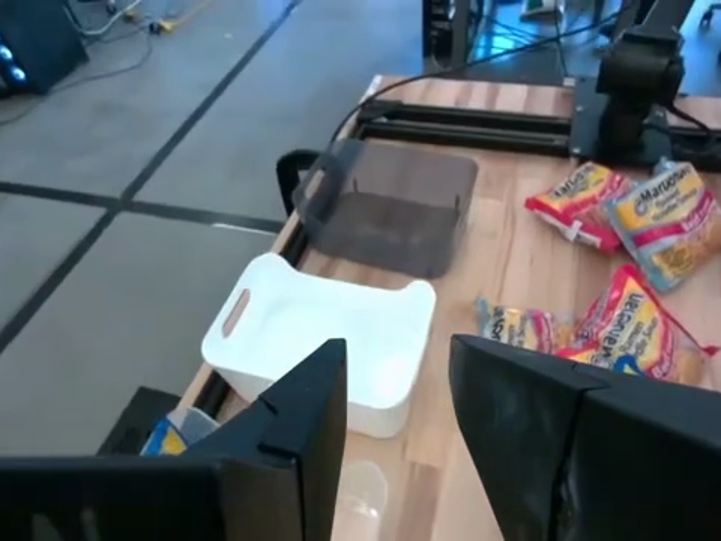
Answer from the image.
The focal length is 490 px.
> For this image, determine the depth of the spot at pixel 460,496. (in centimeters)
Approximately 41.3 cm
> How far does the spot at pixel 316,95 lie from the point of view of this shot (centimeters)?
Approximately 252.6 cm
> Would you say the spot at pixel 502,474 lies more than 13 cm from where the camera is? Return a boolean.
False
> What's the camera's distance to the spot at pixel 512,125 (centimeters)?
Approximately 74.6 cm
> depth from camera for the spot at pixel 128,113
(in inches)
Approximately 101.4 in
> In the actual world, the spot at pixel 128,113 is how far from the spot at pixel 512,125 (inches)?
Approximately 95.7 in
